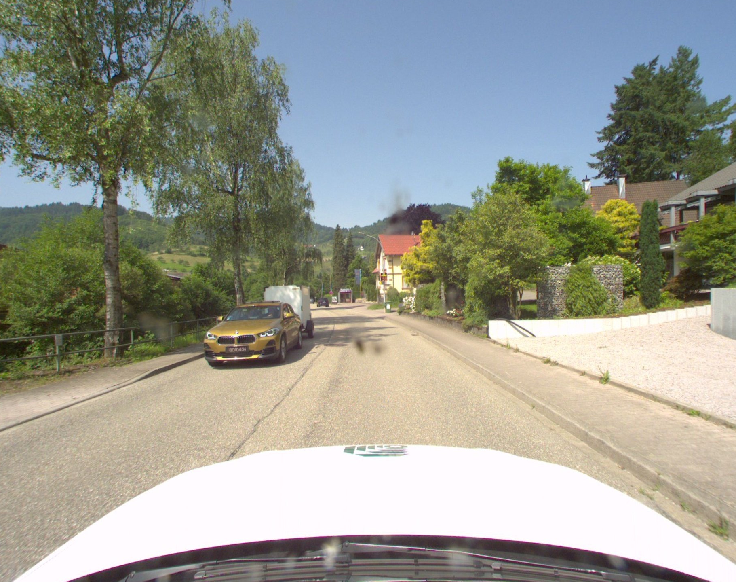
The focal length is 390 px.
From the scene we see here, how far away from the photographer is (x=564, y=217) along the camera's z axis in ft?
65.9

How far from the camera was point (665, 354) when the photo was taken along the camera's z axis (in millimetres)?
7748

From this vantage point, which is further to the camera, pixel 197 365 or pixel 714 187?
pixel 714 187

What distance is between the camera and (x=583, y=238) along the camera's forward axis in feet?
65.9

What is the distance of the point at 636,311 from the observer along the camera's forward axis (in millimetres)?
12092

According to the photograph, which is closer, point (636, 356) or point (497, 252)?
point (636, 356)

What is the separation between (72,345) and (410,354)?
59.0 ft

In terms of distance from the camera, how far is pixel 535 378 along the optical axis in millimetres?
6507

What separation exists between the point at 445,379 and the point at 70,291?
21149mm

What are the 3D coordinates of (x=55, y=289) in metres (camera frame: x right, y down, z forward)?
(-14.41, -0.06, 18.23)

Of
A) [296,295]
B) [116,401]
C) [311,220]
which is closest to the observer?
[116,401]

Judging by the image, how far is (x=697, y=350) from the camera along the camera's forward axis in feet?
26.7

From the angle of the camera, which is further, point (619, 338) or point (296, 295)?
point (296, 295)

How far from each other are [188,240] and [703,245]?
2080 cm

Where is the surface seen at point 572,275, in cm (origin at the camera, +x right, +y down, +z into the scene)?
(678, -51, 1290)

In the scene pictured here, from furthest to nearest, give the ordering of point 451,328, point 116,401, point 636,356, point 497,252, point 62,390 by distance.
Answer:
point 451,328, point 497,252, point 636,356, point 62,390, point 116,401

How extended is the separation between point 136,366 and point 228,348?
2.24 meters

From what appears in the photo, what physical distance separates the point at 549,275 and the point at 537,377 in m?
6.95

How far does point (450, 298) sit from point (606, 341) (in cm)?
935

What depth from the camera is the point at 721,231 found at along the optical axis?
11.5m

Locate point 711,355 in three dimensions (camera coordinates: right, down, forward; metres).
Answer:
(6.59, 1.22, 7.45)

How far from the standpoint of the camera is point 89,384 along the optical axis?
7.67m

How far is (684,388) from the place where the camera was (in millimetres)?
5398
